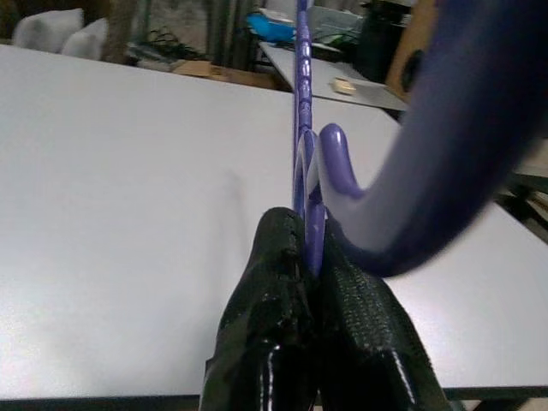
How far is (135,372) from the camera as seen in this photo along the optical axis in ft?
0.636

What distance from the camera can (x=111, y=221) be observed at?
0.968 ft

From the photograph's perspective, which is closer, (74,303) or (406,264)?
(406,264)

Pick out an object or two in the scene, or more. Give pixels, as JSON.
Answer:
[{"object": "purple hanger", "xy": [301, 103]}]

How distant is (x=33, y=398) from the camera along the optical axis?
174 millimetres

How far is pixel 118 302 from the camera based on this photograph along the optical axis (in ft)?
0.746

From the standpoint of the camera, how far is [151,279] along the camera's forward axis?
0.819 feet

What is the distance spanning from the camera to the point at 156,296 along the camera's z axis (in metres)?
0.237

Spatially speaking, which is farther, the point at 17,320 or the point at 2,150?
the point at 2,150

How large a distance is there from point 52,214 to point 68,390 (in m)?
0.157

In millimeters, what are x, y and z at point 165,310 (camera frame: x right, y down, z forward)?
(-73, 73, 230)

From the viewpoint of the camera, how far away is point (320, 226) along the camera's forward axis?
76 millimetres

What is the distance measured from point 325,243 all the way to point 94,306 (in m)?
0.203

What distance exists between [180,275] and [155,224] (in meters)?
0.066

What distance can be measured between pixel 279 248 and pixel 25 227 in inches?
10.81

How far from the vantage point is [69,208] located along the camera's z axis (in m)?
0.297

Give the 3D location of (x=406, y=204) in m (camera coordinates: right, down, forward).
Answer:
(0.023, 0.001, 0.060)
